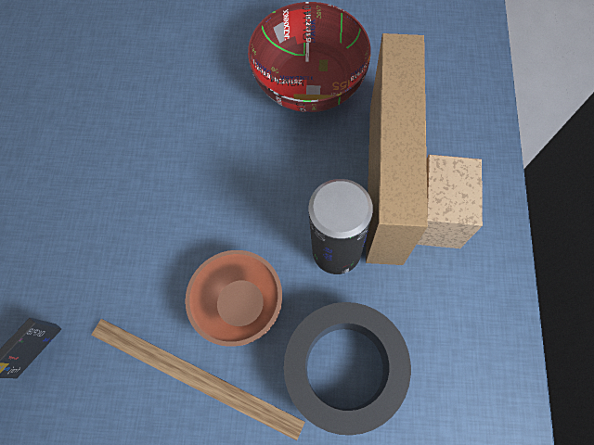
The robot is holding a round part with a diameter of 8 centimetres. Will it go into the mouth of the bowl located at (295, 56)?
Yep
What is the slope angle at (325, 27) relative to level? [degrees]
62
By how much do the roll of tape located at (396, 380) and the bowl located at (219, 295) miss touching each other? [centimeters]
2
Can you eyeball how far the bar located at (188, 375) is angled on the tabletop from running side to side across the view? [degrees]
26
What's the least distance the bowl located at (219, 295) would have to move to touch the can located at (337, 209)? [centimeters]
4
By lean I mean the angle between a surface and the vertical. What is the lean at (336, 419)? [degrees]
90
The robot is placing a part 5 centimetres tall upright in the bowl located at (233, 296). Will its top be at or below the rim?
Nope
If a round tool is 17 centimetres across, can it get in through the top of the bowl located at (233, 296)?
Nope
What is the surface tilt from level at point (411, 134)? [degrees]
0
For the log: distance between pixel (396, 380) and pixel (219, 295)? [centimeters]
20
